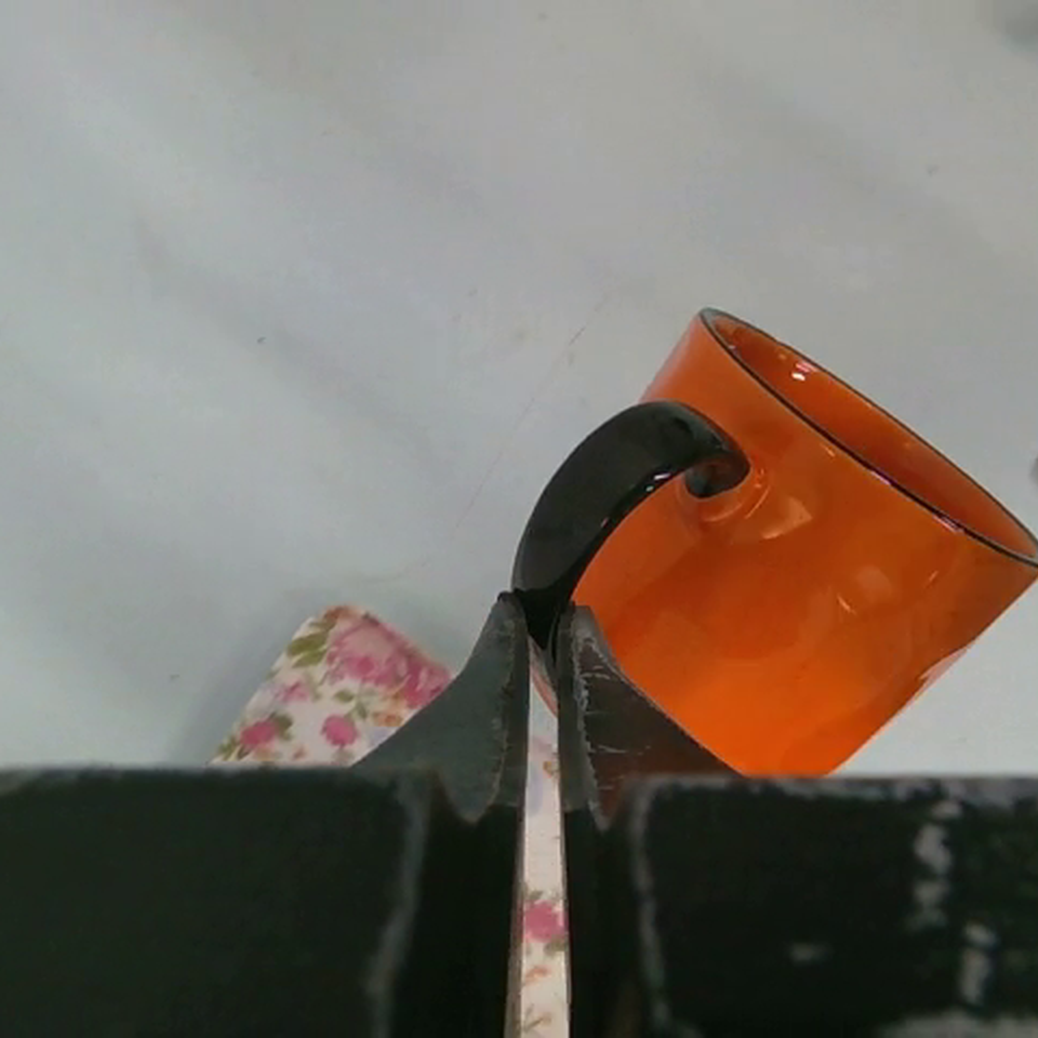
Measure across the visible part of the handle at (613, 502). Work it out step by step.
Actual size ≈ 4.4 cm
Edges: (515, 591), (709, 418)
Apparent size = √((709 - 515)² + (591 - 418)²) = 260 px
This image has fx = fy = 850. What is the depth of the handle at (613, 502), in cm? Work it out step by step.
Distance from the camera = focal length · actual size / apparent size = 850 · 4.4 / 260 = 14.4 cm
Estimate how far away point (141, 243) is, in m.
0.372
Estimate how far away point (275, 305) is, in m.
0.367
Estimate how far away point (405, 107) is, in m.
0.357
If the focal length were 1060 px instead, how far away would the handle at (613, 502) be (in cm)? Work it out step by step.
Distance from the camera = focal length · actual size / apparent size = 1060 · 4.4 / 260 = 17.9 cm
